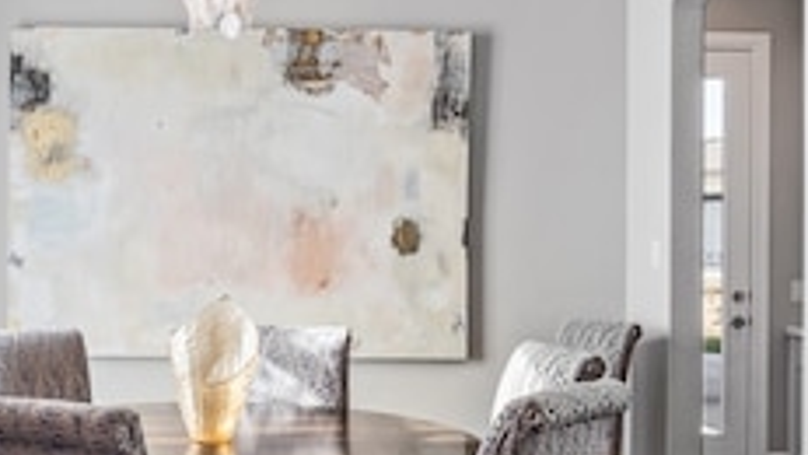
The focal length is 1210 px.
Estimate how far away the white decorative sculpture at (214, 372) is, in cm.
292.0
